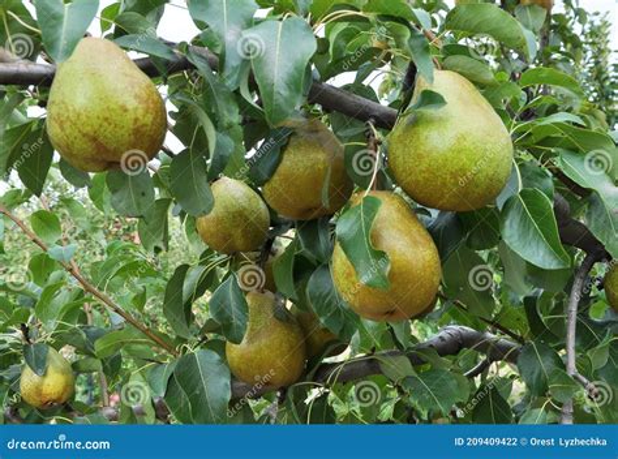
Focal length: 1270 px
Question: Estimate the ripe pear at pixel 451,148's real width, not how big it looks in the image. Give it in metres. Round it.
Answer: Around 0.08 meters.

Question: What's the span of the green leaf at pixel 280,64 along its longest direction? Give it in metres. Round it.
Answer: Around 0.06 meters.

